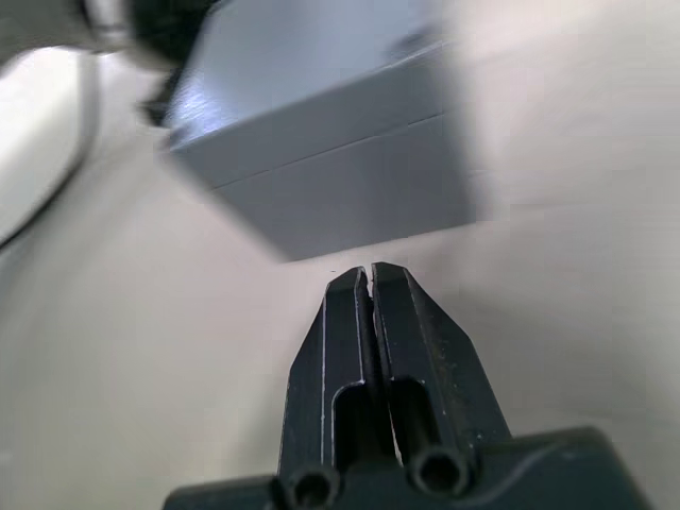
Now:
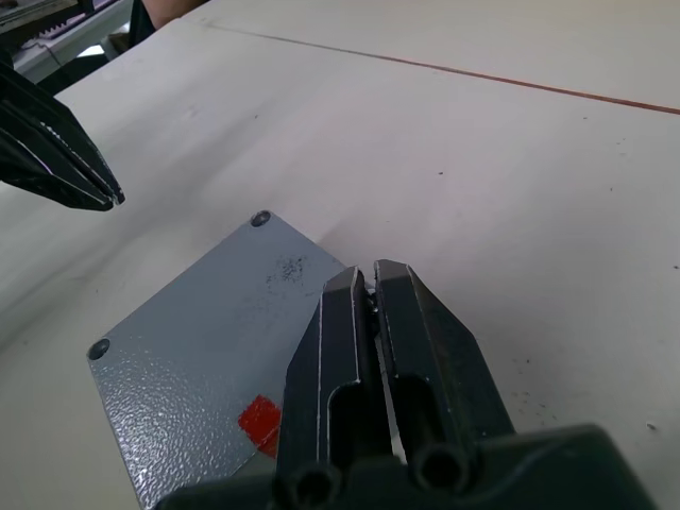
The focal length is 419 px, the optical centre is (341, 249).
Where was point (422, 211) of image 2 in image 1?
out of view
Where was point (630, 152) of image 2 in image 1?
out of view
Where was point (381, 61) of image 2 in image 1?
out of view
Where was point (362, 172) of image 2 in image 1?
out of view
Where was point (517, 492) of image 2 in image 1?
on the gripper
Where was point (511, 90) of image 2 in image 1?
out of view
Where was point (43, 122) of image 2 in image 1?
out of view
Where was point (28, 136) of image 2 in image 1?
out of view
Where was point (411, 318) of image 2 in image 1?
on the gripper
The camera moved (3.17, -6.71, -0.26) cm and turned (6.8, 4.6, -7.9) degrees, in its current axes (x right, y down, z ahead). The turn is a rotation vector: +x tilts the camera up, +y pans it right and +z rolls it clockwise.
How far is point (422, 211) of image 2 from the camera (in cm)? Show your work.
In image 1: out of view, so can't triangulate
Estimated depth ≈ 17.8 cm
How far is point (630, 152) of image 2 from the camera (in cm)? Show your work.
In image 1: out of view, so can't triangulate
Estimated depth ≈ 17.6 cm
